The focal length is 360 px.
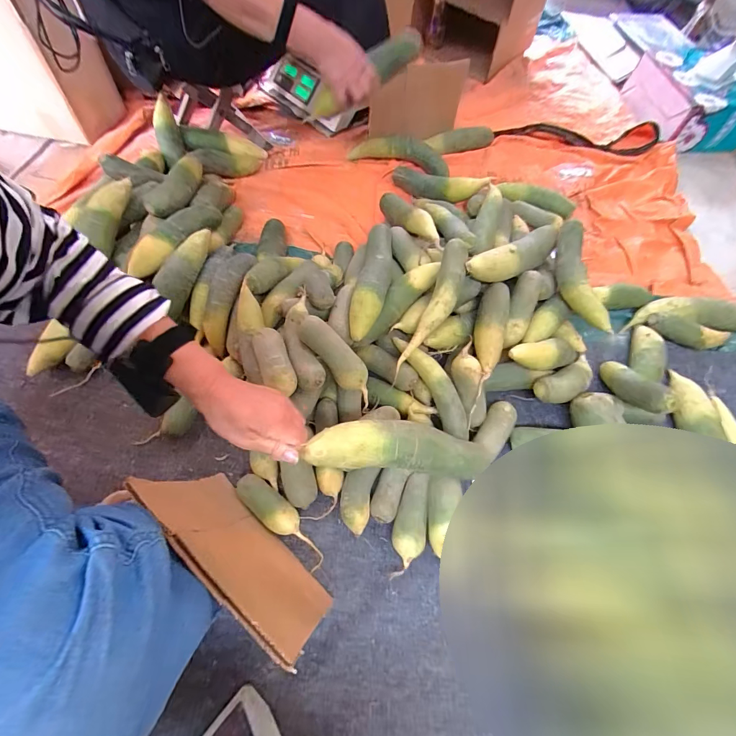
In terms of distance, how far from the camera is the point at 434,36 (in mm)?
1306

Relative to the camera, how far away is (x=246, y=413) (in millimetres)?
360

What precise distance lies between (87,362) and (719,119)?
1796mm

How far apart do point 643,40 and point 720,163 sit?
2.090ft

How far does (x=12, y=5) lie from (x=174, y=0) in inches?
16.50

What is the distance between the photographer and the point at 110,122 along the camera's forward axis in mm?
937

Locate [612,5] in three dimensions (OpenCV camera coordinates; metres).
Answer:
(1.166, -1.724, 1.728)

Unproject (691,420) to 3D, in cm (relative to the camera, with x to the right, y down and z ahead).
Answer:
(60.4, 9.8, 67.8)

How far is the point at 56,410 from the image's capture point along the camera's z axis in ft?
2.08

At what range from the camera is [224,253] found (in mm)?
721

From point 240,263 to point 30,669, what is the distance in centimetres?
65.2

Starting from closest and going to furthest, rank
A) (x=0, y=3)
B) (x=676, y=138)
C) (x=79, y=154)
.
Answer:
(x=0, y=3), (x=79, y=154), (x=676, y=138)

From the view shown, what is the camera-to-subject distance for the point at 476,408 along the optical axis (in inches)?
24.98

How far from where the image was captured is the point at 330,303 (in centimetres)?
62.8

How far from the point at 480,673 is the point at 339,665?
189mm

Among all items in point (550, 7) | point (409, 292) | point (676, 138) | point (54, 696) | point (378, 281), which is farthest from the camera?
point (550, 7)

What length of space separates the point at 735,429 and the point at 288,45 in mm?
1144

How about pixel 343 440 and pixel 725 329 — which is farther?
pixel 725 329

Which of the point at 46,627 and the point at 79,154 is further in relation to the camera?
the point at 79,154

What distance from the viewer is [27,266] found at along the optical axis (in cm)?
28.1

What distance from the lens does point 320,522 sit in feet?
1.91

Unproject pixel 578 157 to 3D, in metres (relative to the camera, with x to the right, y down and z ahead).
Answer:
(0.654, -0.652, 1.127)
